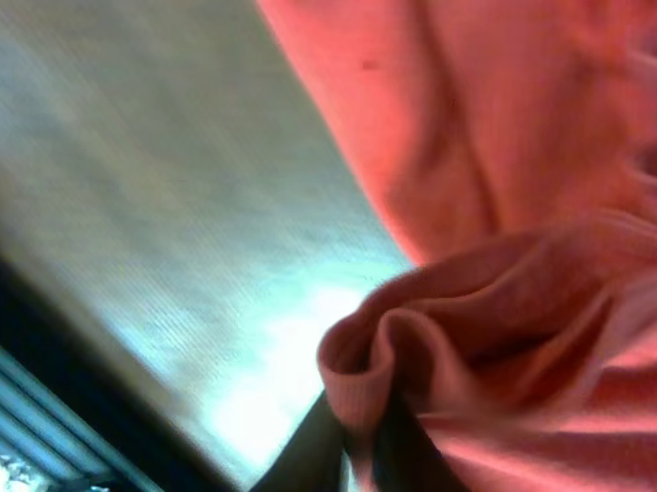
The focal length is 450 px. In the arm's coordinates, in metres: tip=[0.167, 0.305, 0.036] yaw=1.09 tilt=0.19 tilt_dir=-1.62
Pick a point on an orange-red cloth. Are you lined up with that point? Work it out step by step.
Orange-red cloth: at (568, 130)
Going straight down, the gripper lands at: (386, 282)
Gap right in the image ≈ 0.039 m
Gap up in the image ≈ 0.052 m
Image right, in the arm's axes = (cos(yaw), sin(yaw)) = (cos(1.09), sin(1.09)) = (0.462, 0.887)
Image up, in the arm's axes = (-sin(yaw), cos(yaw)) = (-0.887, 0.462)
Move = gap right × image right + gap up × image up = 0.039 × (0.462, 0.887) + 0.052 × (-0.887, 0.462) = (-0.028, 0.059) m
Goal = tip + move = (0.167, 0.305) + (-0.028, 0.059) = (0.139, 0.364) m
Distance to move = √((-0.028)² + 0.059²) = 0.065 m
Lined up (within 0.02 m)? 0.065 ≥ 0.02, so no
